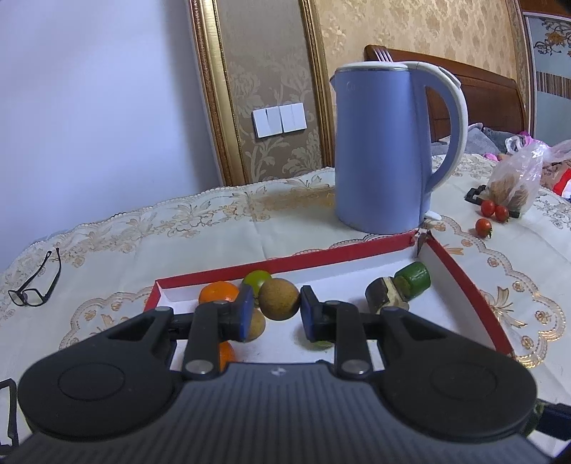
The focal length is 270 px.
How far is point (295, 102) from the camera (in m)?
0.796
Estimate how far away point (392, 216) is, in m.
0.339
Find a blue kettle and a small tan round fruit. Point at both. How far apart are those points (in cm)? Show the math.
Blue kettle: pixel (385, 179), depth ≈ 31.9 cm
Small tan round fruit: pixel (278, 297), depth ≈ 13.5 cm
Offset in the image plane ≈ 16.8 cm
Depth offset = 31.9 - 13.5 = 18.4 cm
Total distance = sqrt(offset in the image plane^2 + depth offset^2) = sqrt(16.8^2 + 18.4^2) = 24.9 cm
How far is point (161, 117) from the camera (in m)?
0.746
